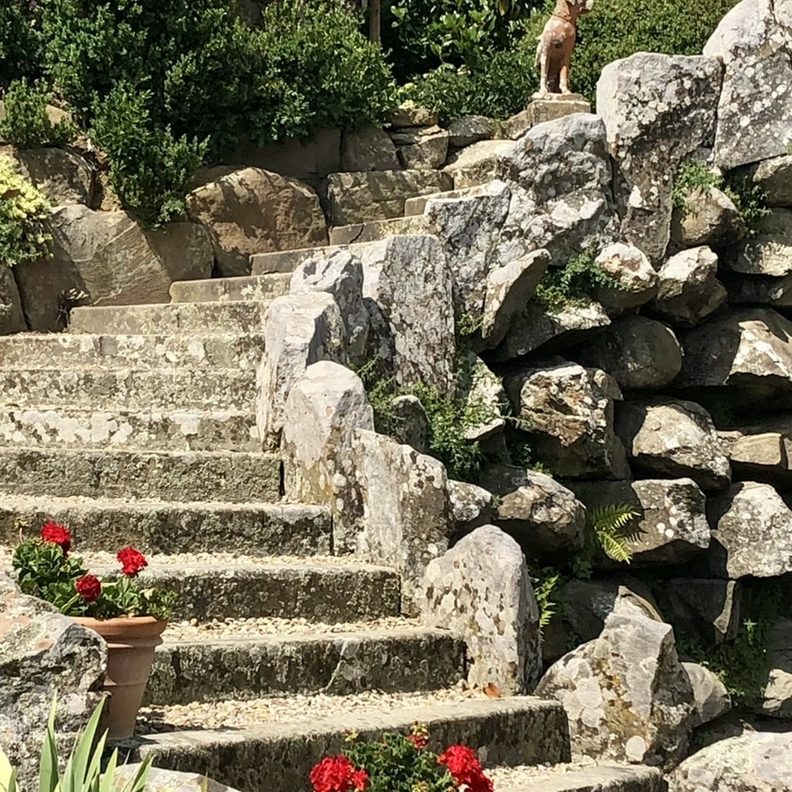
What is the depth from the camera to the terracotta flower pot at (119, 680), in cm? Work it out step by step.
Opposite edges: (90, 617), (125, 741)
Real size across the view: about 39.2 cm
Size in the image = sqrt((125 - 90)^2 + (741 - 617)^2) = 129 px
Focal length: about 1660 px
Depth = focal length * real size / size in the image = 1660 * 39.2 / 129 = 504.4 cm
